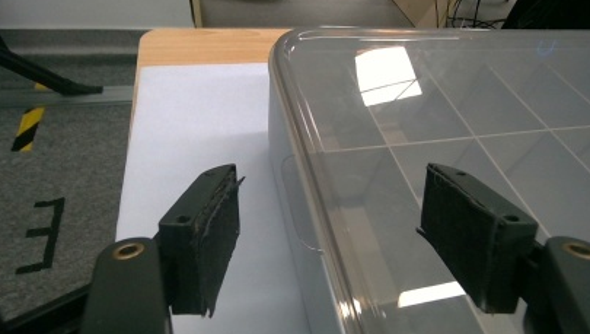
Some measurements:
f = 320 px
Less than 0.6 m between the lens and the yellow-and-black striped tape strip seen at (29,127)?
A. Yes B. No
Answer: B. No
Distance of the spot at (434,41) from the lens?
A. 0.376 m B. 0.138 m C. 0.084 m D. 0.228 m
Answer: D. 0.228 m
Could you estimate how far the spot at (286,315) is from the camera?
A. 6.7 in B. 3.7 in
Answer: A. 6.7 in
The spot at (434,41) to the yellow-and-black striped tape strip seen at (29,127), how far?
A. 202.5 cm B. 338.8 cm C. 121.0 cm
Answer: C. 121.0 cm
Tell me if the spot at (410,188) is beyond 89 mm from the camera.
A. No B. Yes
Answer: B. Yes
